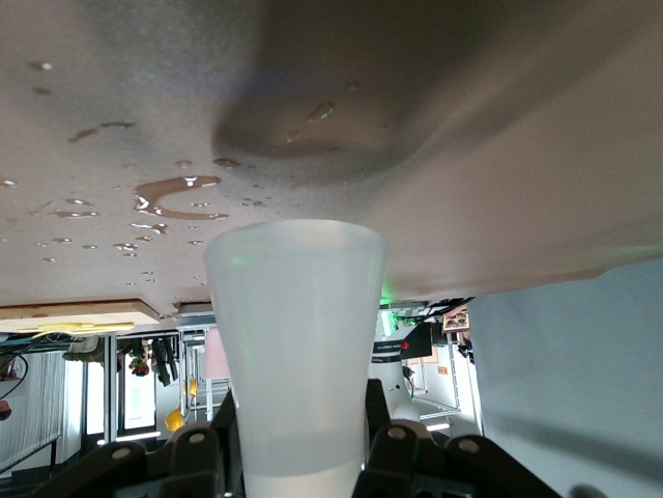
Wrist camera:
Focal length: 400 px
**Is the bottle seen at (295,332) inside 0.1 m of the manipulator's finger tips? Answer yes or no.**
yes

